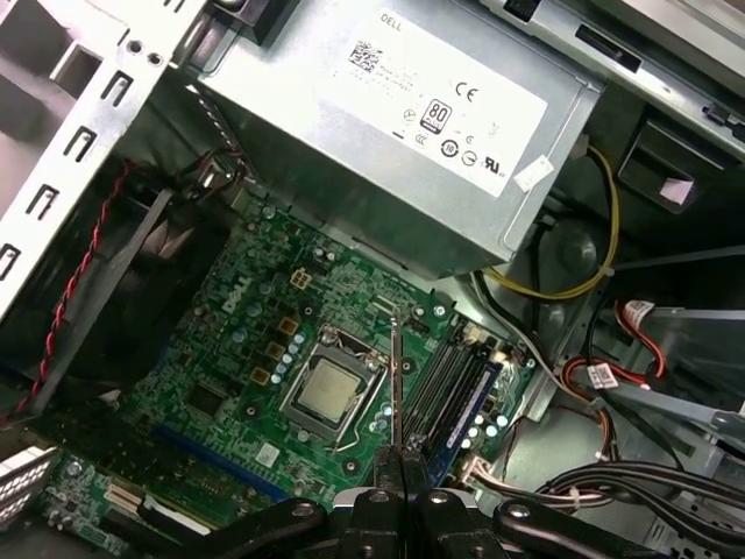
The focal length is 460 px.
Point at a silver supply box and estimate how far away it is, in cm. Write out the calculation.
Position in the image: (391, 115)
Edges: (274, 41), (546, 195)
Apparent span = √((546 − 274)² + (195 − 41)²) = 313 px
Real span ≈ 11.7 cm
Distance = focal length × real span / apparent span = 460 × 11.7 / 313 = 17.2 cm
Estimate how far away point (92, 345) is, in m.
0.184
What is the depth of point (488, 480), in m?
0.276
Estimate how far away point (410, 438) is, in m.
0.299
